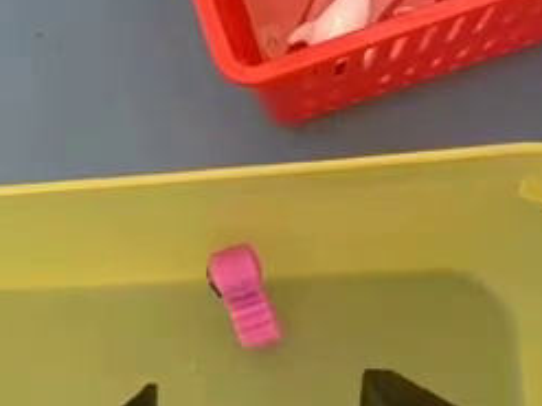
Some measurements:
Out of point <450, 20> and point <295, 343>, the one further from the camera is point <295, 343>.
The red bin seen at <433, 34> sits 17 cm from the camera.
Measured from the camera, point <222, 286> is 18 cm away.
Point <428, 273> has a depth from the camera of 20 cm.
